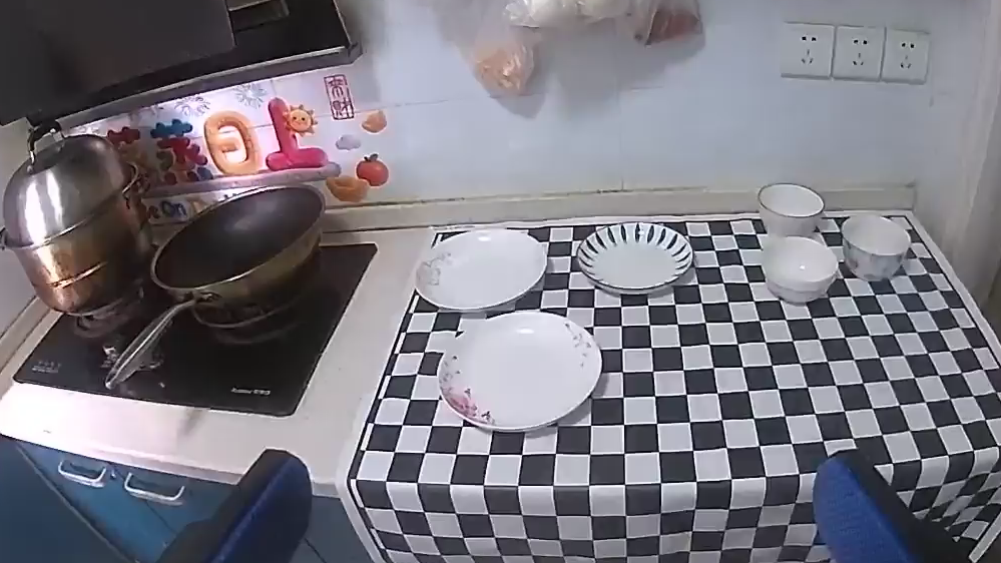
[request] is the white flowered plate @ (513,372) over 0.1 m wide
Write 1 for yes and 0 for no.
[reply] 1
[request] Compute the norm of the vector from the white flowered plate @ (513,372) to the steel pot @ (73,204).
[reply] 0.852 m
